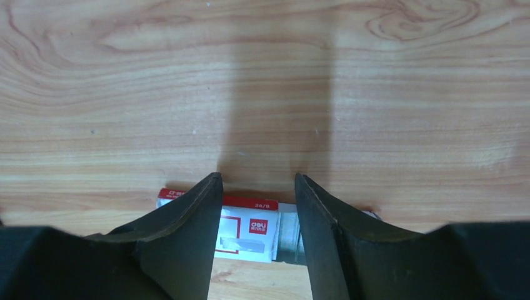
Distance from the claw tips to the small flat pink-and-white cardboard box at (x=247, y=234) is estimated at 31 millimetres.
